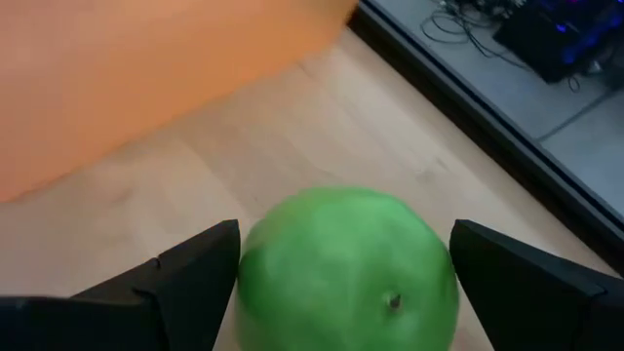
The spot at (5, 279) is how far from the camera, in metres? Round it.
0.12
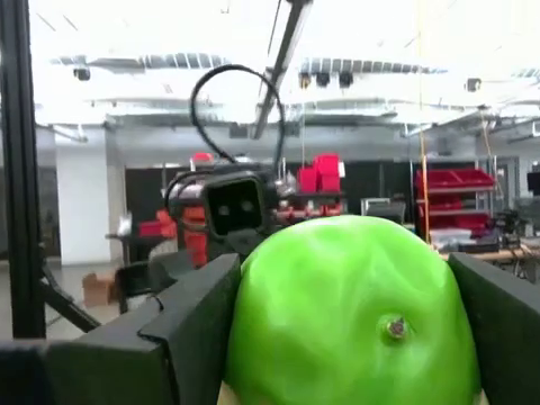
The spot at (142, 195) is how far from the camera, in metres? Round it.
3.84
